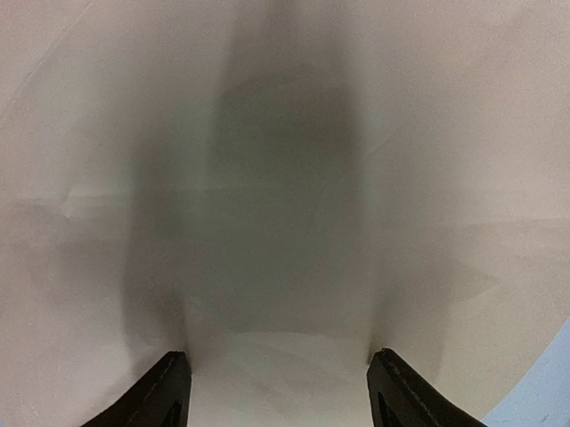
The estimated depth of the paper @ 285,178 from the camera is 102 mm.
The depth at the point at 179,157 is 102 mm.
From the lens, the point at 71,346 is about 107 mm away.
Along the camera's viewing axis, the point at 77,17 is 98 mm out.
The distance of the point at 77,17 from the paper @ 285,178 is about 121 mm.
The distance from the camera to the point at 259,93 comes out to 100 mm.
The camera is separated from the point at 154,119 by 101 mm.
